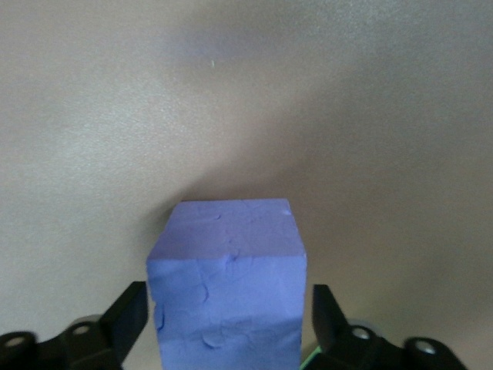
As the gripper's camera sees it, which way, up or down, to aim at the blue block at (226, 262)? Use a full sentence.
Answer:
In image space, the end effector points at the blue block at (226, 262) after moving up.
